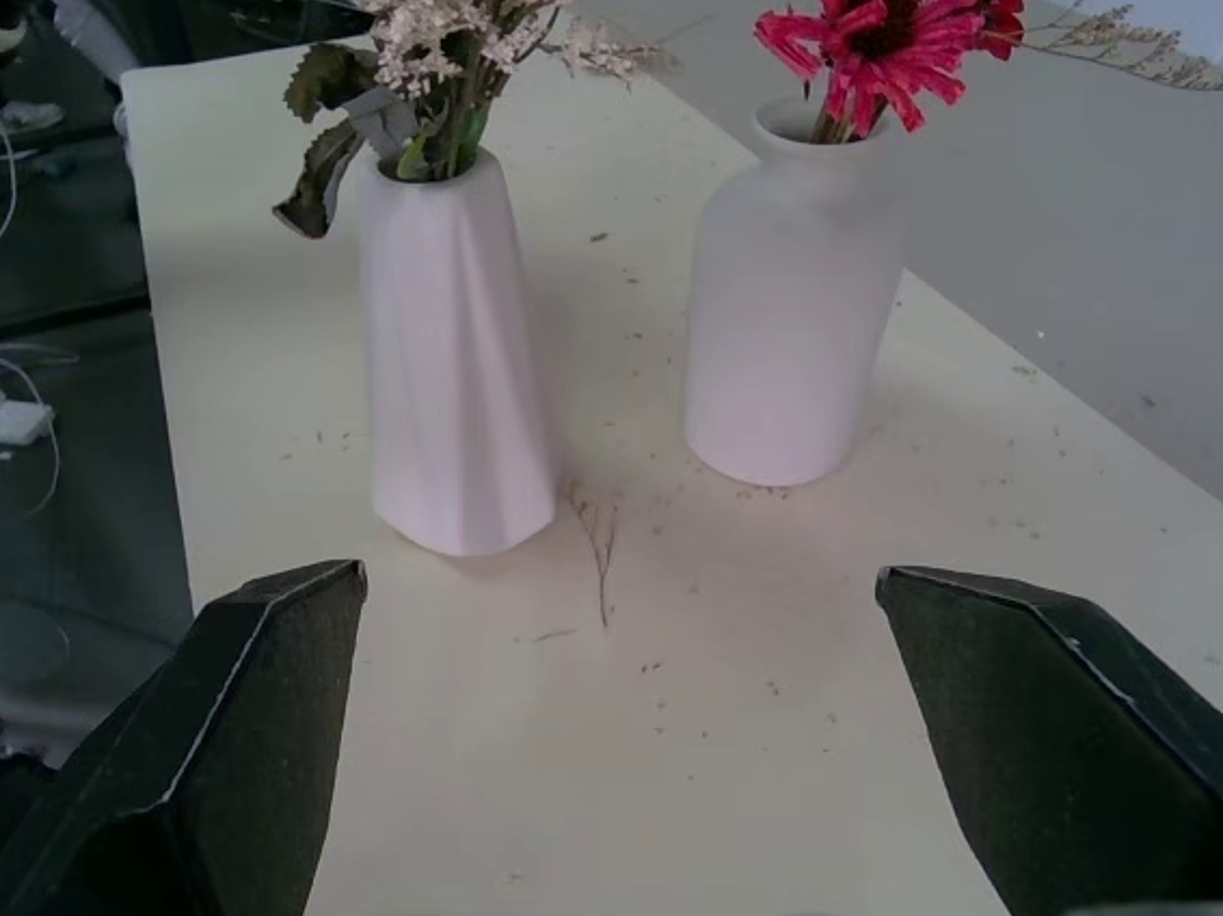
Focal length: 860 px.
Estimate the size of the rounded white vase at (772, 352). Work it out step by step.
Actual size ≈ 13.3 cm
Edges: (739, 477), (828, 145)
Size in the image = √((828 - 739)² + (477 - 145)²) = 344 px
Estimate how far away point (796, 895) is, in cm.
24.6
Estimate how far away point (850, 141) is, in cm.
27.9
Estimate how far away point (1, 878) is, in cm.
5.4
